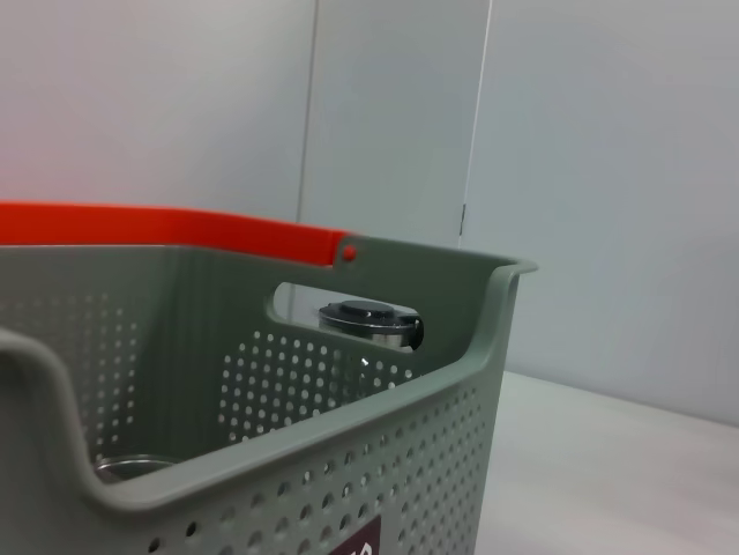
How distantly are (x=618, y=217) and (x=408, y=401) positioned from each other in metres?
0.713

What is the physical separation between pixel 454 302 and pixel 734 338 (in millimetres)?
558

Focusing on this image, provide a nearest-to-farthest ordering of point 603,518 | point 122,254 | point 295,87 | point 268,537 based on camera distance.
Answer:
point 268,537 < point 122,254 < point 603,518 < point 295,87

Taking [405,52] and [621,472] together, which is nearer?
[621,472]

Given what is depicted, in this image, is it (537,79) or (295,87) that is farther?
(537,79)

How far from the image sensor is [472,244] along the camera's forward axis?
95.7cm

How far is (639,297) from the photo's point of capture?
848 millimetres

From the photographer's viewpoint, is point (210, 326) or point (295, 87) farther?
point (295, 87)

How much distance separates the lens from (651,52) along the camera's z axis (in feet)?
2.712

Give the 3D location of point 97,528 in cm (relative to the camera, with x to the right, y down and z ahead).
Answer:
(-5.1, 4.8, 13.8)

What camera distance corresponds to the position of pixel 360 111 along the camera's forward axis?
0.690 metres

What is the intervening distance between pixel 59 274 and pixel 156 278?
0.065 metres

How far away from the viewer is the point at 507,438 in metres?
0.662

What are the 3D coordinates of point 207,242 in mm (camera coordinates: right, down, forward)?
(-102, -27, 466)

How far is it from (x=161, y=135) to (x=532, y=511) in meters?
0.373

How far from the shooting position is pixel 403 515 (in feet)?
0.828

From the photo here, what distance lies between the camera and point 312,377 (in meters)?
0.436

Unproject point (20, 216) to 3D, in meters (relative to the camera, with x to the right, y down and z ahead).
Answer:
(-0.184, -0.035, 0.383)

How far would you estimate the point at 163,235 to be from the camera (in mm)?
457

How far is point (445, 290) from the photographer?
0.382 metres

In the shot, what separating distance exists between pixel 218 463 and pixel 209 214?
0.327 metres

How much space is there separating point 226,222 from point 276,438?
307 millimetres

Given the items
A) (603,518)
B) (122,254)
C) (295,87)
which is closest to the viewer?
(122,254)
